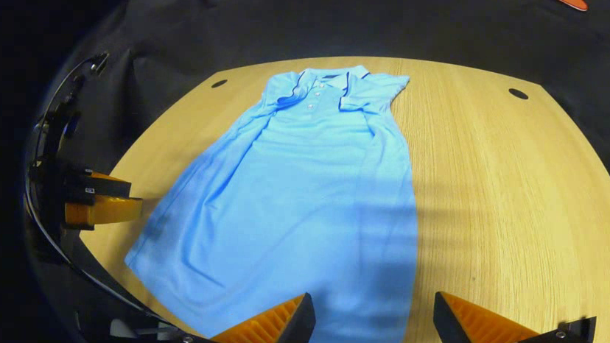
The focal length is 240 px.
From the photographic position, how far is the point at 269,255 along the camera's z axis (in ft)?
0.71

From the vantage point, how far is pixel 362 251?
0.20 metres

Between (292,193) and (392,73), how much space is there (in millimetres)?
412

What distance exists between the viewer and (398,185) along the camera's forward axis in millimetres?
239

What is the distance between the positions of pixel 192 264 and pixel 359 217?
0.20 m

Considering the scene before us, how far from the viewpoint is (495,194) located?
0.20 meters

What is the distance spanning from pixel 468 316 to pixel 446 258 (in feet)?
0.35

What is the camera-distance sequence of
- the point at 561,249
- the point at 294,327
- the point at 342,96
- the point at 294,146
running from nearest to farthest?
1. the point at 294,327
2. the point at 561,249
3. the point at 294,146
4. the point at 342,96

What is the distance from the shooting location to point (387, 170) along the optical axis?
25.6 centimetres

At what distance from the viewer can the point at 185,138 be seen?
1.482 feet

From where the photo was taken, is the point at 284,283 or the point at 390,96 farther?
the point at 390,96

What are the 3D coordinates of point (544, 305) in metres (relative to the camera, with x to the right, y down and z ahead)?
(0.214, 0.139, 0.096)

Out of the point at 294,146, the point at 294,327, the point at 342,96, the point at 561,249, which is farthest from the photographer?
the point at 342,96

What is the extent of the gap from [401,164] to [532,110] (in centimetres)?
36.7

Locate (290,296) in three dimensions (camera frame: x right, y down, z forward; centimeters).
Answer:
(-1.9, 12.2, 18.2)

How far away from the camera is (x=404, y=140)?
28.4 cm

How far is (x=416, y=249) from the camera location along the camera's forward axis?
18.4cm

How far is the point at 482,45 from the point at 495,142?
0.39 m

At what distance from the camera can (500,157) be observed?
0.24 m

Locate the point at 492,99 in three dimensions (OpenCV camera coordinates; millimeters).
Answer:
(354, -182, 343)

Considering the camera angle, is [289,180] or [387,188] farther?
[289,180]

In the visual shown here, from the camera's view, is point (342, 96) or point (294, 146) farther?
point (342, 96)

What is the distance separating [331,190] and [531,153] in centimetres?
30.3
